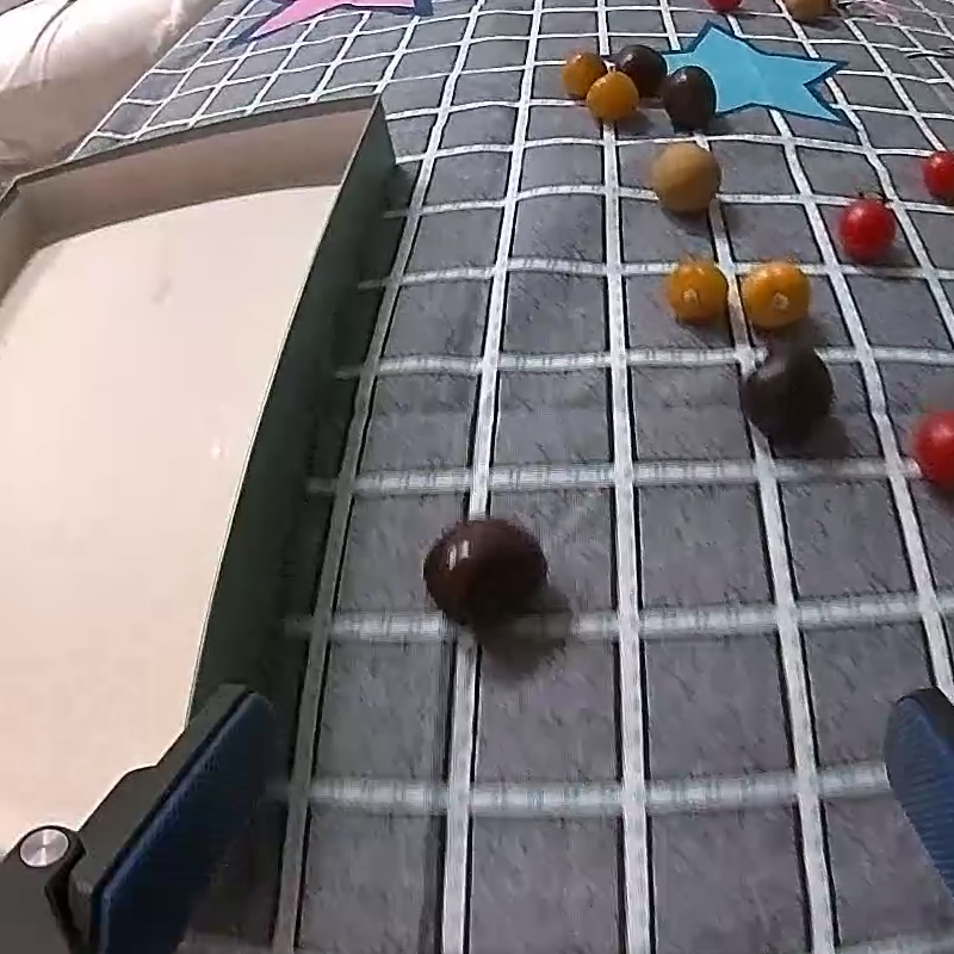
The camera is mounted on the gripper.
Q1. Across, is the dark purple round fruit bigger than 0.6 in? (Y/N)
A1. Y

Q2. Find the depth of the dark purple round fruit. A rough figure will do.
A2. About 7 in

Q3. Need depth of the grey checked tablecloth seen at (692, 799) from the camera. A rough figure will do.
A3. About 6 in

